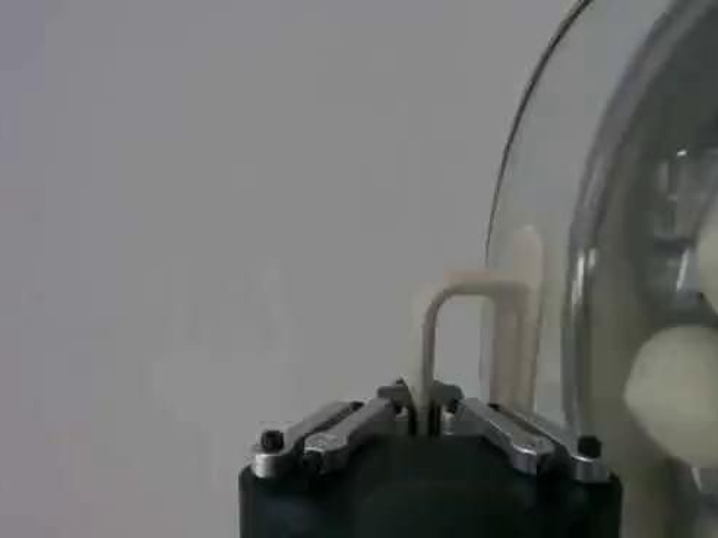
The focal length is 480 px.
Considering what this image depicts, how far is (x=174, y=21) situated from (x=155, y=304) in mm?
289

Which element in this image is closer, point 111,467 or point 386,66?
point 386,66

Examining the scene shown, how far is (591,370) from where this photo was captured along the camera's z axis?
289 mm

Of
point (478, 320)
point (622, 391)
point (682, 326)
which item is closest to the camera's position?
point (682, 326)

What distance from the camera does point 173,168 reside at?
1.660 feet

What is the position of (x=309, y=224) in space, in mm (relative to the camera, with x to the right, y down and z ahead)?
(-50, -46, 505)

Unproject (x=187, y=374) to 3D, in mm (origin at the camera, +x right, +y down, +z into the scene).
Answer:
(-190, 118, 551)

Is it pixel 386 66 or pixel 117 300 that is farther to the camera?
pixel 117 300

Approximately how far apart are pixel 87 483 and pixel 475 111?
606 mm

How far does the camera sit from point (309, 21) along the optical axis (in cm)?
46.6

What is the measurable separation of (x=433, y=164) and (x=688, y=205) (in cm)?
26.6

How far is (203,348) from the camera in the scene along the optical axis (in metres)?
0.54

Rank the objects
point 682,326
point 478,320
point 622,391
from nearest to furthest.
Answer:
point 682,326 → point 622,391 → point 478,320

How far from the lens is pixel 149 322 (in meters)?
0.54

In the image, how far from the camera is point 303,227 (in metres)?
0.51

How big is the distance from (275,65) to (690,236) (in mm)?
390

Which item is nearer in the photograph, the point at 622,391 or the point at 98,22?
the point at 622,391

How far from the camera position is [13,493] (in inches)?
23.34

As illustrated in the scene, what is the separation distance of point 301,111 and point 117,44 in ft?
0.63

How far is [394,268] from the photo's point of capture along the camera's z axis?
0.51 m

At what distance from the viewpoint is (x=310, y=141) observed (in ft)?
1.60

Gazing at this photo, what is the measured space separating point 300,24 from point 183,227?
23.5 cm

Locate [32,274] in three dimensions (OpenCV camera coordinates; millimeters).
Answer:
(-353, 6, 546)
